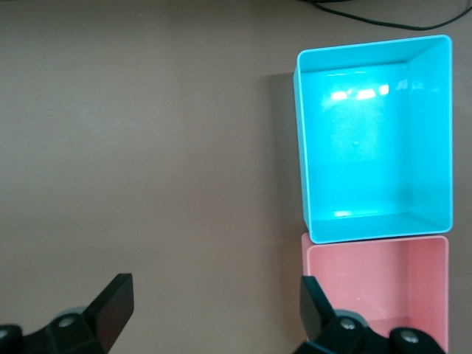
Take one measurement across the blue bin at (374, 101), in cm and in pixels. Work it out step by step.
Real size ≈ 32.1 cm
Edges: (371, 42), (385, 236)
Size in pixels = √((385 - 371)² + (236 - 42)²) = 195 px
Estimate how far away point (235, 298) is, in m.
0.61
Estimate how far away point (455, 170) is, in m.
0.56
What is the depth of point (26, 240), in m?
0.61
